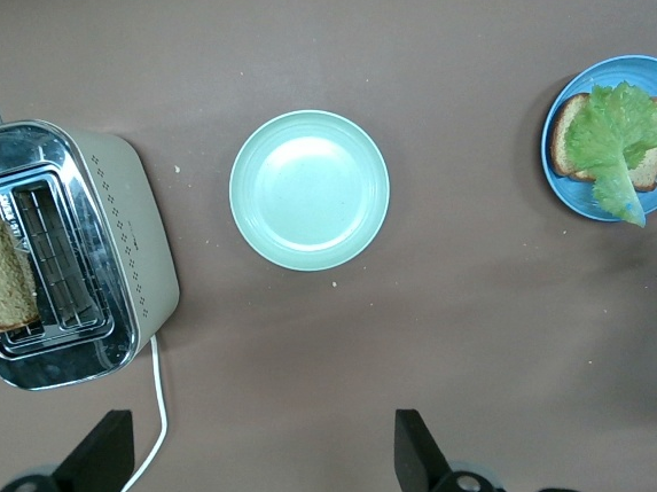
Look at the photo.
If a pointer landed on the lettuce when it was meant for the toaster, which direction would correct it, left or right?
Left.

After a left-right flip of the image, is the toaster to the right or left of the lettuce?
Right.

